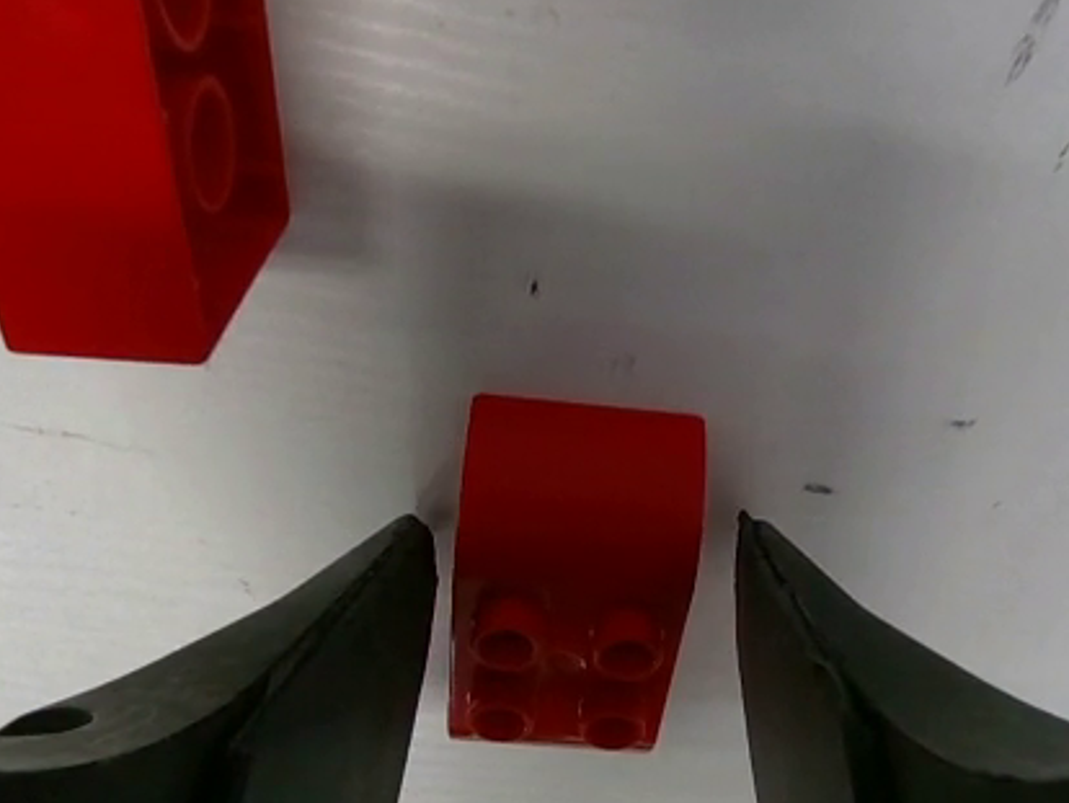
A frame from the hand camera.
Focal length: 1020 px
**To end up at the small red lego @ [577, 543], should the long lego @ [60, 52] be nudged left or right?**
Right.

**Is the small red lego @ [577, 543] narrow enough for the robot's fingers, which open to 20 mm?**
No.

**To place the small red lego @ [577, 543] at the long lego @ [60, 52], would a person move it down or up in the picture?**
Up.

**Tell me whether the small red lego @ [577, 543] has to head closer to the camera or farther from the camera to reach the long lego @ [60, 52].**
Closer.

